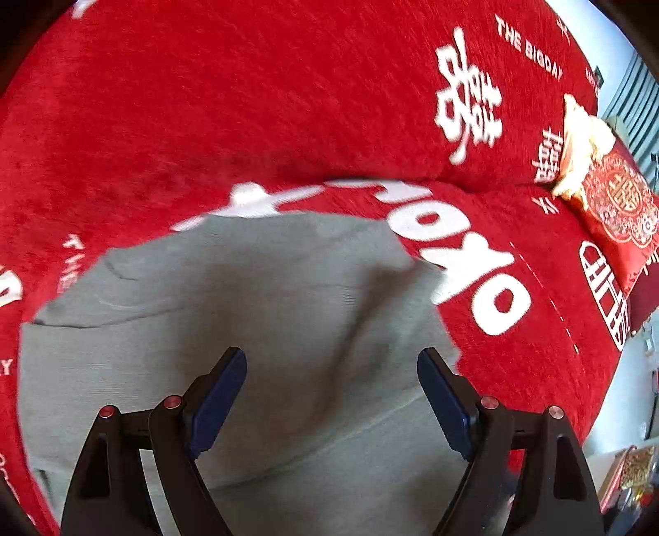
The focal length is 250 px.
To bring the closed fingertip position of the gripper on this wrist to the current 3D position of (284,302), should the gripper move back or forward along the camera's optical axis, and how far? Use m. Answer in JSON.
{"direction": "forward", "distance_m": 0.057}

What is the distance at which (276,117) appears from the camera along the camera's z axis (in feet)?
0.642

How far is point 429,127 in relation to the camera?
10.08 inches

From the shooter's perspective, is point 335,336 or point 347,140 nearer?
point 335,336

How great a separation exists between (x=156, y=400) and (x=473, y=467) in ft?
0.591

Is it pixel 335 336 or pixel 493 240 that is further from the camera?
pixel 493 240

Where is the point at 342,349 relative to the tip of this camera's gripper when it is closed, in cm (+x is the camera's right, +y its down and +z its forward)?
(0.8, 1.1, 4.1)

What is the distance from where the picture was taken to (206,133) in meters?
0.183

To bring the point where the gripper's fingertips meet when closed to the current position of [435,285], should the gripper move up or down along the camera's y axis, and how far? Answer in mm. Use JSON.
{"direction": "up", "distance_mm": 33}

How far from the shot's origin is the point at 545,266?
31.7cm

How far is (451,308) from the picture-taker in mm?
209

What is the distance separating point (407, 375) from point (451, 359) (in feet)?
0.135

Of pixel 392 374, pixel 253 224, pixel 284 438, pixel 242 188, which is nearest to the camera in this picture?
pixel 284 438

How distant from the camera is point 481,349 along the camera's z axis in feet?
0.622

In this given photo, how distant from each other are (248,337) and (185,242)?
12.0 cm

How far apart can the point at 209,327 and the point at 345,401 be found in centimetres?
10.8

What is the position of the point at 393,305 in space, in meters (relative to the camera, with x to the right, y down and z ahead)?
(0.048, 0.017, 0.195)

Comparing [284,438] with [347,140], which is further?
[347,140]

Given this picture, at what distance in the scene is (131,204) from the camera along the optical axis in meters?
0.209

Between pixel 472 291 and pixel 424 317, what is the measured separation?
7.8cm

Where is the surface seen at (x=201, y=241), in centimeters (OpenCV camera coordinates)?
(-12.0, -3.8, 21.2)

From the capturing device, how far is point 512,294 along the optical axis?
23.2 centimetres

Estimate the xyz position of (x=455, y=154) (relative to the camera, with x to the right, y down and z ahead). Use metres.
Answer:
(0.180, -0.187, 0.302)

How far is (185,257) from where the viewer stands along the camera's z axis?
0.201 meters

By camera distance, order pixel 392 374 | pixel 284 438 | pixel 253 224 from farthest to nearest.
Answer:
pixel 253 224 → pixel 392 374 → pixel 284 438

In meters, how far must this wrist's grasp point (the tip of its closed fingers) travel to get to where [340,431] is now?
0.052

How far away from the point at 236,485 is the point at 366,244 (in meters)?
0.217
